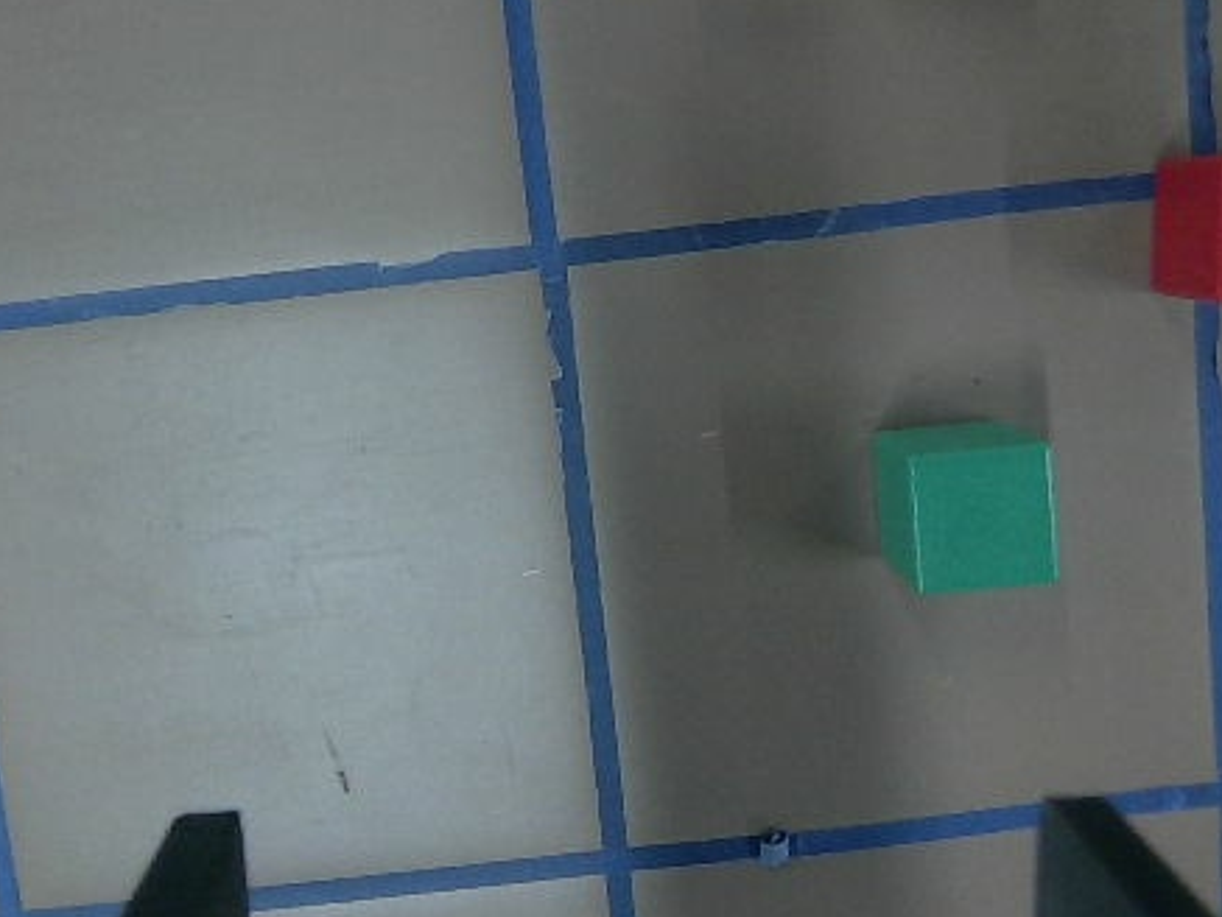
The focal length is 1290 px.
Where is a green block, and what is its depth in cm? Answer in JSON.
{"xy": [966, 501], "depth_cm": 44.0}
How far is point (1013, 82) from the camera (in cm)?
47.0
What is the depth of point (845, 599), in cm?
49.5
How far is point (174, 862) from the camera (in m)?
0.13
